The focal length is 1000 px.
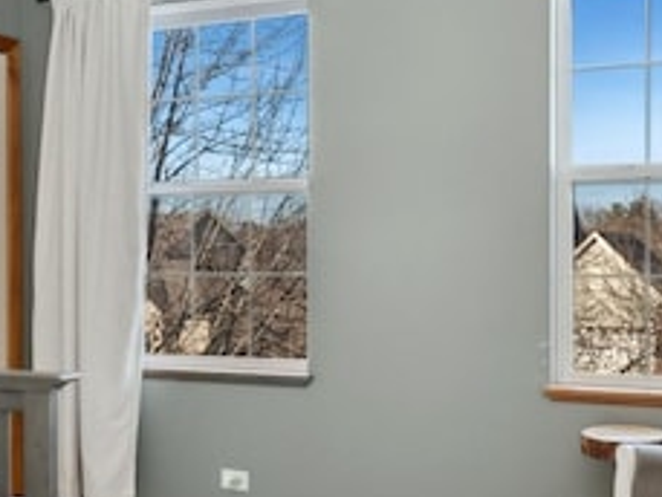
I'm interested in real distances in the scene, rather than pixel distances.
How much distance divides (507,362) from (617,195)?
705 millimetres

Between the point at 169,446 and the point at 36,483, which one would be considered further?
the point at 169,446

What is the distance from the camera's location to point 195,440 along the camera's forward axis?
4.08 metres

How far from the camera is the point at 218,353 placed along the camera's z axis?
4160 millimetres

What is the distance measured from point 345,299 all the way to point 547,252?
0.79 m

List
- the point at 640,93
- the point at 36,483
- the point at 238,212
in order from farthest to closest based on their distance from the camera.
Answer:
the point at 238,212 > the point at 640,93 > the point at 36,483

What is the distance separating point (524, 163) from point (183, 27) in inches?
63.1

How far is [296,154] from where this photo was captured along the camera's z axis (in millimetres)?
4020

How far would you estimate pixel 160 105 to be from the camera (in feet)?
14.1

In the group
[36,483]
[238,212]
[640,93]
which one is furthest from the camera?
[238,212]

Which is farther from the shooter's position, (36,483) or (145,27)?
(145,27)

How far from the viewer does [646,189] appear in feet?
11.5

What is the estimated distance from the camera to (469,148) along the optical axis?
364 centimetres

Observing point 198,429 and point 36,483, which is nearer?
point 36,483

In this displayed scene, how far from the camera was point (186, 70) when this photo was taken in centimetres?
427

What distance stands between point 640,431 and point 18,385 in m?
1.97

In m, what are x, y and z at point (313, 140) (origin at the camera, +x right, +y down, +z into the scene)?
(-0.06, -0.41, 3.90)

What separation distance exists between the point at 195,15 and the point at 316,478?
76.7 inches

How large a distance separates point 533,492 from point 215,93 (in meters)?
2.04

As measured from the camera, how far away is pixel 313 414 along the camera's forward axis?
3.86 metres

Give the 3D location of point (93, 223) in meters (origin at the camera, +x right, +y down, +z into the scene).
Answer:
(-0.96, -0.09, 4.10)

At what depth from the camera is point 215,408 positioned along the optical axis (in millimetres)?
4047

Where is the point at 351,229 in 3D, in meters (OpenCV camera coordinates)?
(0.08, -0.07, 3.82)
